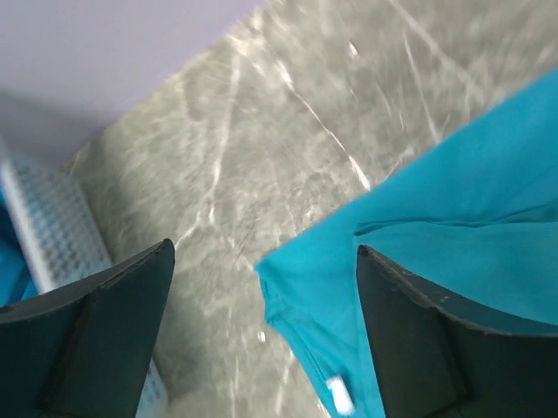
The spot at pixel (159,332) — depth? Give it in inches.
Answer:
Approximately 13.7 in.
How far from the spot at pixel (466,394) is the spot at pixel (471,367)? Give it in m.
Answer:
Approximately 0.008 m.
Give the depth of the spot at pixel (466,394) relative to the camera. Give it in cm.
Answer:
Approximately 6.5 cm.
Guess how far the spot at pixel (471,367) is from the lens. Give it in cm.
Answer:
Approximately 6.1 cm.
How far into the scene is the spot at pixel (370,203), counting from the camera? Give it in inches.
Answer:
Approximately 10.2 in.
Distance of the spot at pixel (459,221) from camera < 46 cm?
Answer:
Yes.
